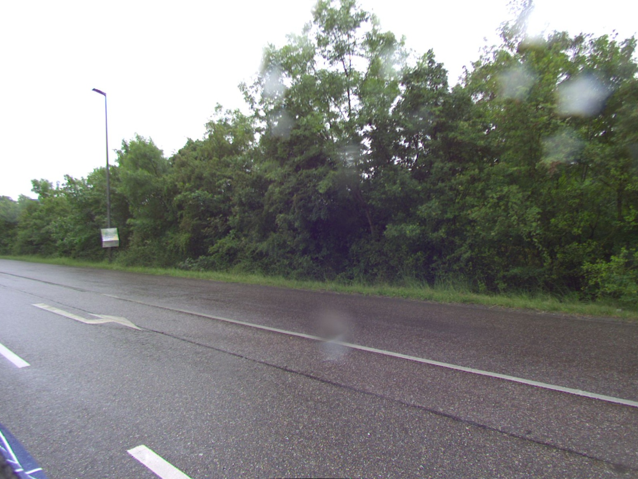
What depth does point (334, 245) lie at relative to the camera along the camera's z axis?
14184 millimetres

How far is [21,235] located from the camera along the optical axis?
3592cm

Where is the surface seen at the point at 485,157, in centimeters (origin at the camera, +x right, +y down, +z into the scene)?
(489, -235, 1168)

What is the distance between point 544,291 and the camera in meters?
10.0

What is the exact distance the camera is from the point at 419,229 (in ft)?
34.8

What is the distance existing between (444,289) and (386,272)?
1833mm

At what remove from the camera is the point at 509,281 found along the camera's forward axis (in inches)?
392

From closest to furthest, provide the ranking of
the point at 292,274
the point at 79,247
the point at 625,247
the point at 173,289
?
the point at 625,247
the point at 173,289
the point at 292,274
the point at 79,247

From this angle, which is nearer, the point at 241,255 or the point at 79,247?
the point at 241,255

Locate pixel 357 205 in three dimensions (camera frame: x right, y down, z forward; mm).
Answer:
(1336, -1118, 13646)

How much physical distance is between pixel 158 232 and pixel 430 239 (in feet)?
66.7

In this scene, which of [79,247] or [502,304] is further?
[79,247]

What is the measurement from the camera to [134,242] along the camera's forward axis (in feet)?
69.7

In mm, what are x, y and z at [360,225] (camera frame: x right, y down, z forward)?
(1434, -466, 13713)

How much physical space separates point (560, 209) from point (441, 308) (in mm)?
3355

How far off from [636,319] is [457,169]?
6.24m

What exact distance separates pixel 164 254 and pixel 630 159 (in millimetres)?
19565

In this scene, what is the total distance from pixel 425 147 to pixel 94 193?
80.8ft

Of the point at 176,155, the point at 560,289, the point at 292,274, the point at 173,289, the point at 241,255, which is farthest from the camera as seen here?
the point at 176,155

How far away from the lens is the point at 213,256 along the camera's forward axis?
786 inches

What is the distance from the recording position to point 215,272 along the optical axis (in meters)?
18.2

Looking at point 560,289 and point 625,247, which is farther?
point 560,289

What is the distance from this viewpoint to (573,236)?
9354mm
